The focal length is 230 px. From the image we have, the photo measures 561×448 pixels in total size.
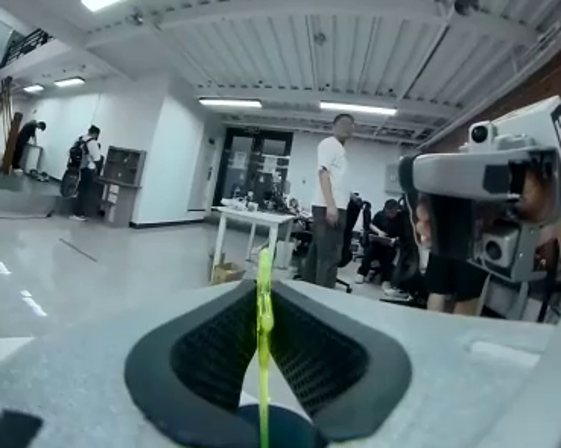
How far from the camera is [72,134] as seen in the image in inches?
141.43

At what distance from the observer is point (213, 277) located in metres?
2.100

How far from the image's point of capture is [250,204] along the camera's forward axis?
91.46 inches

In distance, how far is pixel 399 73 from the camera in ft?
8.659

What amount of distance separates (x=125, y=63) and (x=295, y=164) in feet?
12.540

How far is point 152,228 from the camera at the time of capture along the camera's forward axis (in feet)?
12.342

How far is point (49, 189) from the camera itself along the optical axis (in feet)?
10.794

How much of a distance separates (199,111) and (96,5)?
3015 mm

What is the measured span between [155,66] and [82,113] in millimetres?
2206

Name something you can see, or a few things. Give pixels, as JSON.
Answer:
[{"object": "thin green star stick", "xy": [263, 378]}]

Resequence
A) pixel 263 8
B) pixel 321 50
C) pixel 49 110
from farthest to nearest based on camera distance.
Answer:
pixel 49 110
pixel 321 50
pixel 263 8

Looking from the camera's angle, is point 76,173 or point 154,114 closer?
point 76,173

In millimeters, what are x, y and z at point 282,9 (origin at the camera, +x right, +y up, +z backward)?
(55, 1981, -1565)

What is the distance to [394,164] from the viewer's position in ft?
14.652

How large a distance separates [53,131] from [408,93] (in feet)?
24.943

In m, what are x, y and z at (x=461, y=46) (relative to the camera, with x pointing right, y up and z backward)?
(2.202, 1.914, -1.799)

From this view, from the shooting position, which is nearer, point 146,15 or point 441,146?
point 146,15

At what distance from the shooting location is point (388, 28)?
5.971 feet
